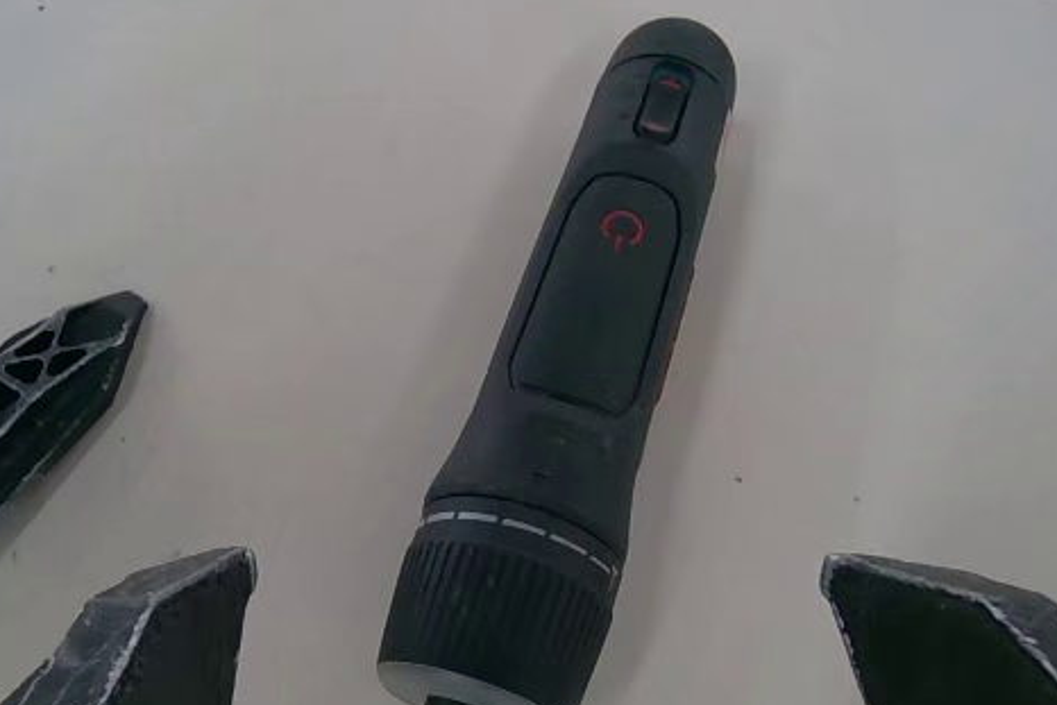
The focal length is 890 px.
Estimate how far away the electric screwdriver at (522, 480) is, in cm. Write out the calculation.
Actual size ≈ 3.2 cm
Opposite edges: (447, 459), (628, 510)
Size in pixels = sqrt((628 - 447)^2 + (510 - 459)^2) = 188 px
Distance = focal length * actual size / size in pixels = 890 * 3.2 / 188 = 15.1 cm
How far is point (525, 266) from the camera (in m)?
0.201
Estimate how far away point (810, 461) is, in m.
0.173
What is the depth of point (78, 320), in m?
0.195
